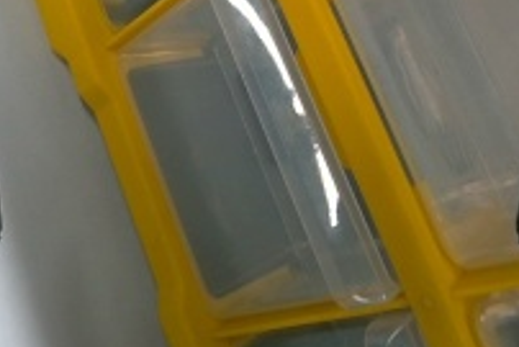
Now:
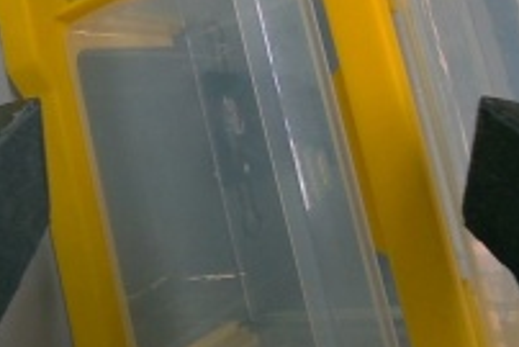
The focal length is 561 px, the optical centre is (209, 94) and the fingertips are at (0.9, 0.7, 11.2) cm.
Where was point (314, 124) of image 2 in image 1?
[289, 102]
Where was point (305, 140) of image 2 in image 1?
[287, 115]
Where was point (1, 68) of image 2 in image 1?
[75, 92]
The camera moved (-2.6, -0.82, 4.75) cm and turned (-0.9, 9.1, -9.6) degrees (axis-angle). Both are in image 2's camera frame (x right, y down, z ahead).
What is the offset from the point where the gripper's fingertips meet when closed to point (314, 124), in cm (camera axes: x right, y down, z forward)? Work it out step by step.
In image 1: (289, 102)
Lens distortion: small
Without the rotation = (289, 102) rotated by (0.9, -9.1, 9.6) degrees = (198, 99)
Disparity in x = 198 - 314 = -116 px
Pixels from centre = 198 - 209 = -11 px
Depth = (focal length * move right - pixels from centre * move ahead) / disparity = (561 * (-2.6) - (-11) * 4.75) / (-116) = (-1458.6 - (-52.25)) / (-116) = -1406.35 / (-116) = 12.1 cm
Right of the camera = (x - centre x) * depth / focal length = (314 - 209) * 12.1 / 561 = 2.3 cm
Down from the camera = (y - centre y) * depth / focal length = (124 - 94) * 12.1 / 561 = 0.6 cm
From the fingertips = (right, down, depth) - fingertips = (2.3, 0.6, 12.1) - (0.9, 0.7, 11.2) = (1.4, -0.1, 0.9) cm
Would the fingertips close on that exact spot? maybe
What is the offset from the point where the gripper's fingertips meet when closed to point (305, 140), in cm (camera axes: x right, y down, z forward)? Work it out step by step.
In image 1: (287, 115)
Lens distortion: small
Without the rotation = (287, 115) rotated by (0.9, -9.1, 9.6) degrees = (194, 111)
Disparity in x = 194 - 305 = -111 px
Pixels from centre = 194 - 209 = -15 px
Depth = (focal length * move right - pixels from centre * move ahead) / disparity = (561 * (-2.6) - (-15) * 4.75) / (-111) = (-1458.6 - (-71.25)) / (-111) = -1387.35 / (-111) = 12.5 cm
Right of the camera = (x - centre x) * depth / focal length = (305 - 209) * 12.5 / 561 = 2.1 cm
Down from the camera = (y - centre y) * depth / focal length = (140 - 94) * 12.5 / 561 = 1.0 cm
From the fingertips = (right, down, depth) - fingertips = (2.1, 1.0, 12.5) - (0.9, 0.7, 11.2) = (1.2, 0.3, 1.3) cm
Would the fingertips close on that exact spot? maybe
